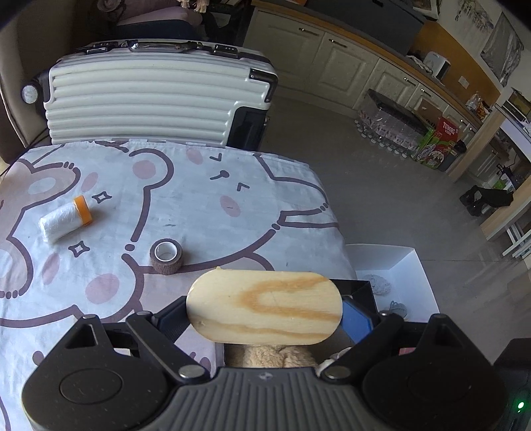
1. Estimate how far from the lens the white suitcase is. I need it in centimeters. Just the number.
36.7
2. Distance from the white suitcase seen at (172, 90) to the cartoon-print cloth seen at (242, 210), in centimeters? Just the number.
26.2
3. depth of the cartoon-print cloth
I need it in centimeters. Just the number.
41.1
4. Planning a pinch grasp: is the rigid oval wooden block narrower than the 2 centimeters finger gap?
no
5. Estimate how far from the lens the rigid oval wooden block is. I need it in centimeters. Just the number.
12.6
